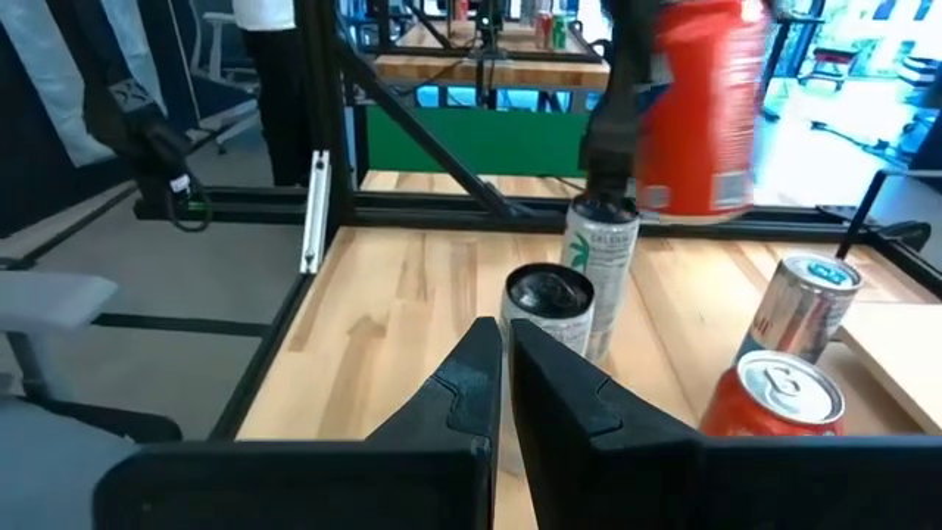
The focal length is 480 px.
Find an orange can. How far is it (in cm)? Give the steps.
Location: (698, 139)
Edges: (654, 105), (755, 115)
Span in pixels = sqrt((755 - 654)^2 + (115 - 105)^2) = 101 px
True span: about 5.3 cm
Depth = focal length * true span / span in pixels = 480 * 5.3 / 101 = 25.2 cm
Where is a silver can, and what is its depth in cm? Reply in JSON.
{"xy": [548, 299], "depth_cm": 28.3}
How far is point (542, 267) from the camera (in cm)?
30.7
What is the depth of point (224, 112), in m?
3.223
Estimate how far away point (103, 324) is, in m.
1.719
